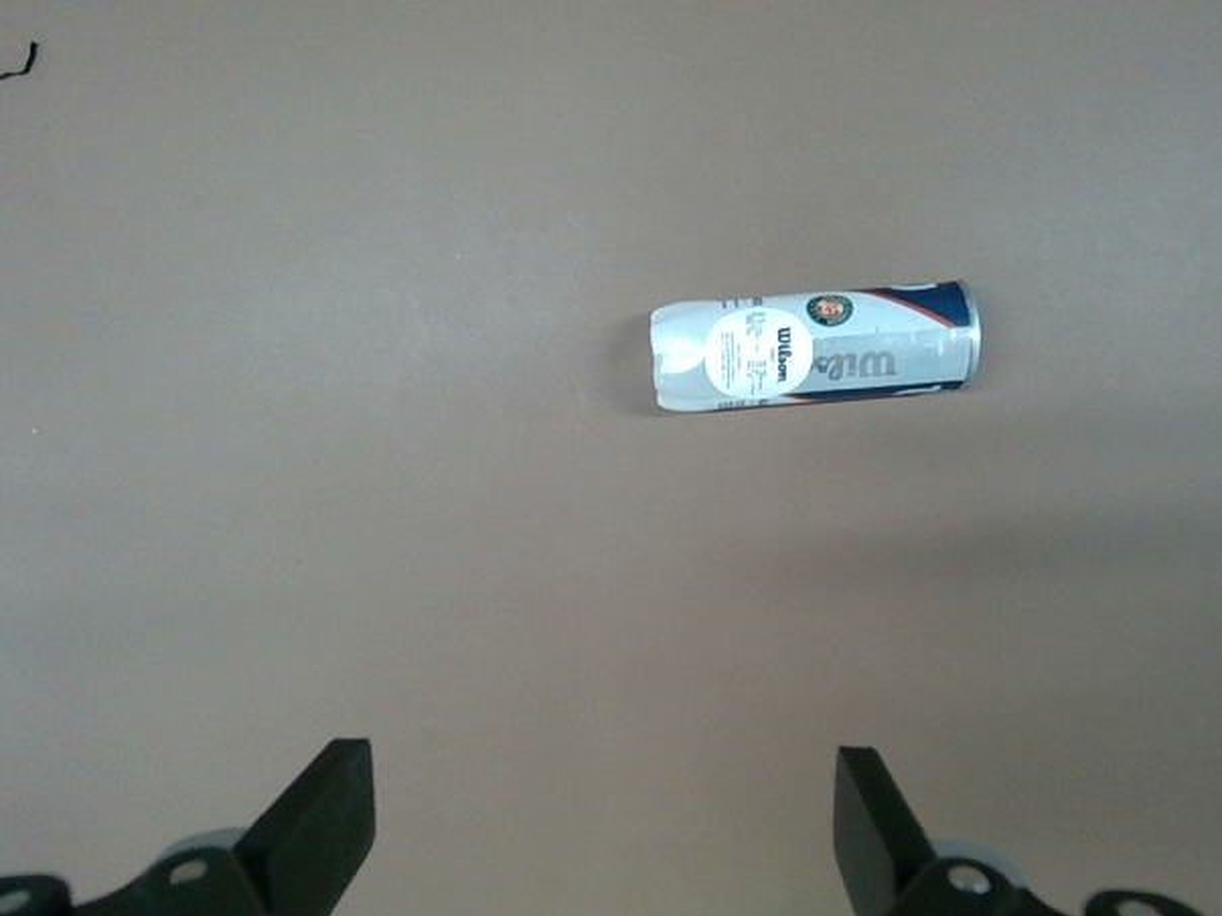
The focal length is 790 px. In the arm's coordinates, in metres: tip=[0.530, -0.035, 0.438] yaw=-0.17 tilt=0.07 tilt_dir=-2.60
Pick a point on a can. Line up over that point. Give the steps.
Can: pixel (821, 345)
Spot straight below the gripper: (670, 500)
Error right in the image ≈ 0.102 m
Error up in the image ≈ 0.111 m
Image right, in the arm's axes = (cos(yaw), sin(yaw)) = (cos(-0.17), sin(-0.17)) = (0.986, -0.169)
Image up, in the arm's axes = (-sin(yaw), cos(yaw)) = (0.169, 0.986)
Move = error right · image right + error up · image up = 0.102 · (0.986, -0.169) + 0.111 · (0.169, 0.986) = (0.119, 0.092) m
Goal = tip + move = (0.530, -0.035) + (0.119, 0.092) = (0.649, 0.057) m
Distance to move = √(0.119² + 0.092²) = 0.150 m
Lined up before moving (within 0.02 m)? 0.150 ≥ 0.02, so no
